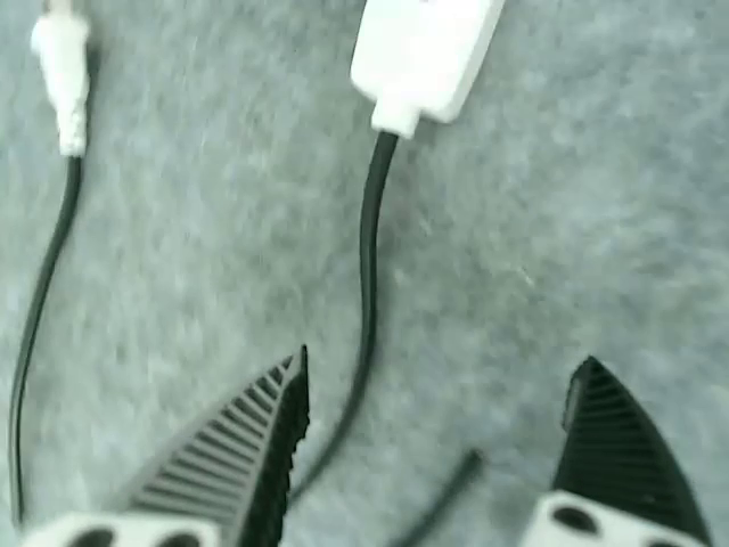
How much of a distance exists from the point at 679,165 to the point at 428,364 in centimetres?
7.9

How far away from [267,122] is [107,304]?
0.08 metres

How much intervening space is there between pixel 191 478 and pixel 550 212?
10.3cm

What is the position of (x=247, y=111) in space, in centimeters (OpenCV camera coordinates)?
(-3.6, -5.1, 16.1)

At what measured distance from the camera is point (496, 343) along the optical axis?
135mm

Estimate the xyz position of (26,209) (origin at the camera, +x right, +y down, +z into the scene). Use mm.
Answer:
(-121, -24, 186)

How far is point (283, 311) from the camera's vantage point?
0.507 ft

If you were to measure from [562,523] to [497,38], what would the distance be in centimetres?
11.9

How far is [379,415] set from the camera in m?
0.14

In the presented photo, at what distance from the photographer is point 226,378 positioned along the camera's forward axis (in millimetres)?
159

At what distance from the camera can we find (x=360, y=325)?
147 mm

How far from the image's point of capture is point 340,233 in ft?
0.49

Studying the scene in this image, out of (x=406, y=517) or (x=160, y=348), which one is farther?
(x=160, y=348)

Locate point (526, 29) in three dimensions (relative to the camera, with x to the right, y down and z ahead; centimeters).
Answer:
(4.3, -6.5, 13.7)

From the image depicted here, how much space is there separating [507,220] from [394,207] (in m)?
0.03

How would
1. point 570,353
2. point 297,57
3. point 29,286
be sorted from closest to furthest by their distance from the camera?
point 570,353
point 297,57
point 29,286

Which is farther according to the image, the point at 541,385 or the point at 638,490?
the point at 541,385

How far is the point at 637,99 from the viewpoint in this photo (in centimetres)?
12.8

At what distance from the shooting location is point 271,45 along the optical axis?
0.524 feet

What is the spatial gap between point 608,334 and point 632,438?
0.04 meters

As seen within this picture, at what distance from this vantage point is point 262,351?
0.511 feet

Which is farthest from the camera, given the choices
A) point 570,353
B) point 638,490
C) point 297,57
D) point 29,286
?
point 29,286

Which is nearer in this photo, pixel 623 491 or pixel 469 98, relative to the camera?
pixel 623 491
